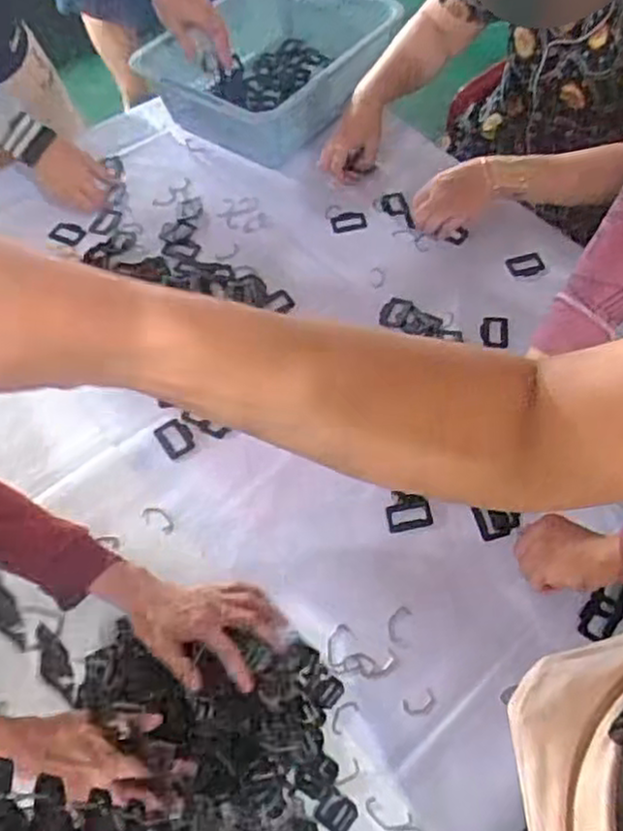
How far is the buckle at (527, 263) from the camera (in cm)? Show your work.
Endpoints: (508, 270), (543, 261)
Actual size ≈ 5.3 cm
Size in the image = sqrt((543 - 508)^2 + (270 - 261)^2) = 36 px
Focal length ≈ 720 px
Depth = focal length * actual size / size in the image = 720 * 5.3 / 36 = 106.0 cm
